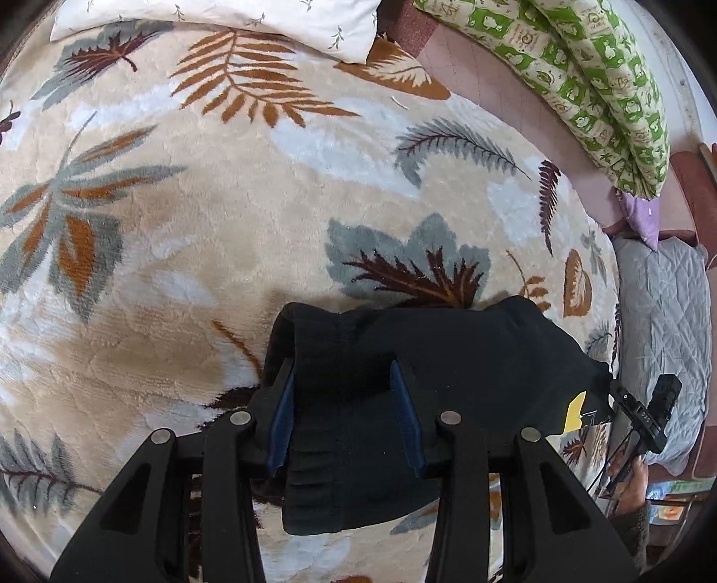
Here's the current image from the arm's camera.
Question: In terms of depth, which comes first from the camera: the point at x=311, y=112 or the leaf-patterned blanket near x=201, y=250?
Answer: the leaf-patterned blanket near x=201, y=250

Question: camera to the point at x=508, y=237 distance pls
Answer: 25 centimetres

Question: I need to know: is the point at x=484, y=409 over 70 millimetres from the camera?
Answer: yes

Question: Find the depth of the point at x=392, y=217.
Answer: 19 centimetres

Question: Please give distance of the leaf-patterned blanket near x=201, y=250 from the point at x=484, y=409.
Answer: 19 centimetres

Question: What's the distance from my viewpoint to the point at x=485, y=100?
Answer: 29 centimetres

